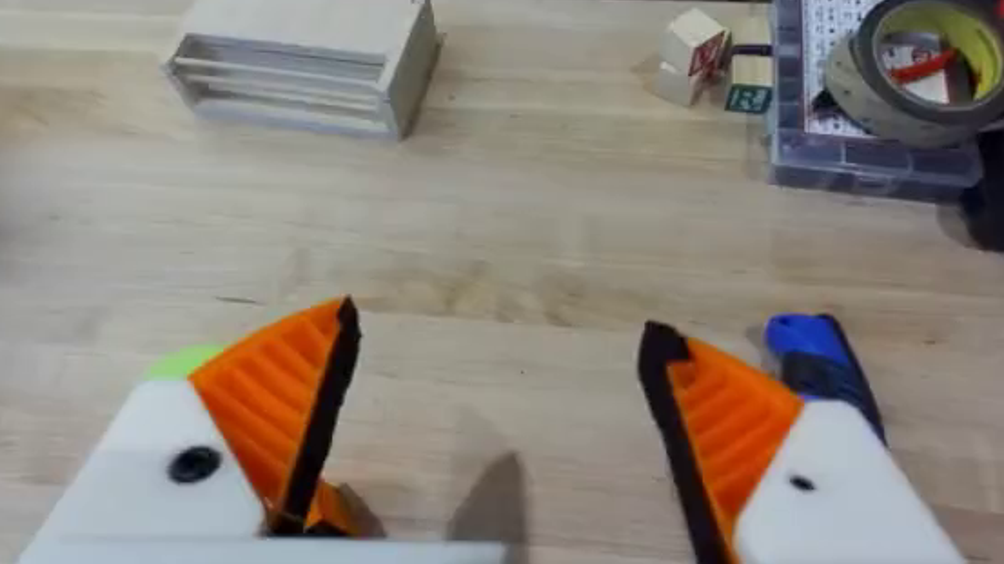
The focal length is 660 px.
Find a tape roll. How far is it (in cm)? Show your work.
Position in the image: (906, 118)
Edge pixels: (869, 130), (988, 11)
Apparent size = sqrt((988 - 869)^2 + (130 - 11)^2) = 168 px
Actual size ≈ 11.1 cm
Distance from the camera = focal length * actual size / apparent size = 660 * 11.1 / 168 = 43.6 cm
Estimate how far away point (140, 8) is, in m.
0.610
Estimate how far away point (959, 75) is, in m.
0.460
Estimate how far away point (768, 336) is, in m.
0.399
